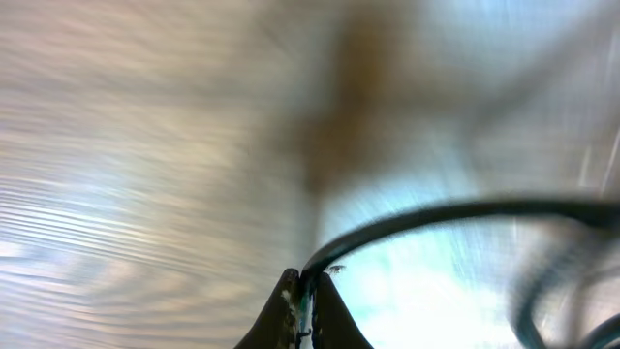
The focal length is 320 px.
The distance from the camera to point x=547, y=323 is 4.6 in.
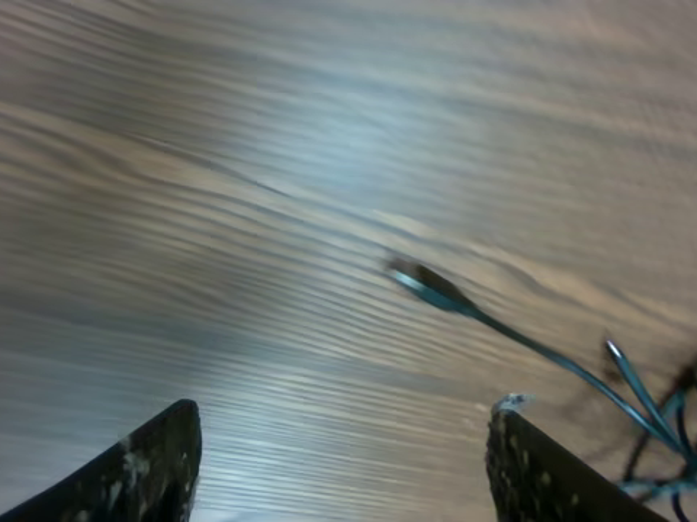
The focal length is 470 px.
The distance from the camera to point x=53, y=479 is 8.3 in.
